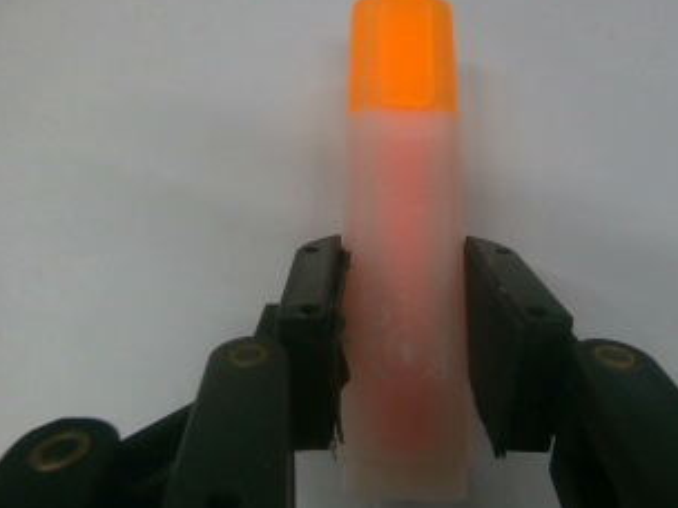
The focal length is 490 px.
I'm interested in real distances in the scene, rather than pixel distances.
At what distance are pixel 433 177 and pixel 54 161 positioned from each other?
4.52 inches

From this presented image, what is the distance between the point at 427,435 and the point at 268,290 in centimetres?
6.1

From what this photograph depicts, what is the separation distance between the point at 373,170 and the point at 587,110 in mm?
94

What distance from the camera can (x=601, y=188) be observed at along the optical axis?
0.444ft

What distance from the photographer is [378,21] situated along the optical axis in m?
0.095

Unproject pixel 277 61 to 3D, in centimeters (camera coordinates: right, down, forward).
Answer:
(-1.9, -6.1, 15.4)

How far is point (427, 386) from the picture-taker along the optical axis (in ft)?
0.264

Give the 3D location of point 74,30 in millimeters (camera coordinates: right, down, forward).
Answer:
(-86, -73, 160)

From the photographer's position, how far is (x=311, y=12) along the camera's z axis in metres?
0.161

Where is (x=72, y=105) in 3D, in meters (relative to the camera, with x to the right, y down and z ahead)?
(-0.081, -0.045, 0.150)

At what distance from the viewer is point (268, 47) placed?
15.6cm

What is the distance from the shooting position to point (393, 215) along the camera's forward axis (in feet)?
0.282

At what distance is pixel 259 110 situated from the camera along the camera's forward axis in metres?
0.147

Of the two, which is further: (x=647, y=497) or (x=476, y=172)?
(x=476, y=172)

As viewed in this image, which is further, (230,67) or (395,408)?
(230,67)

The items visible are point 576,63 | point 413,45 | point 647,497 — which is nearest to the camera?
point 647,497

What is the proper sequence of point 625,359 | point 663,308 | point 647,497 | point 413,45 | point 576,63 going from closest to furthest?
point 647,497, point 625,359, point 413,45, point 663,308, point 576,63

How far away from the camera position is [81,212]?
137 mm

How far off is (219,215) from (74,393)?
0.187ft

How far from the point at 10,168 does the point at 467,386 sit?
0.140 m

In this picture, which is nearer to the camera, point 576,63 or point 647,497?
point 647,497

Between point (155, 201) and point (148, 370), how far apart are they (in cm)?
4.7

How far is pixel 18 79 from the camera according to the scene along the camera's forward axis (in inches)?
6.05
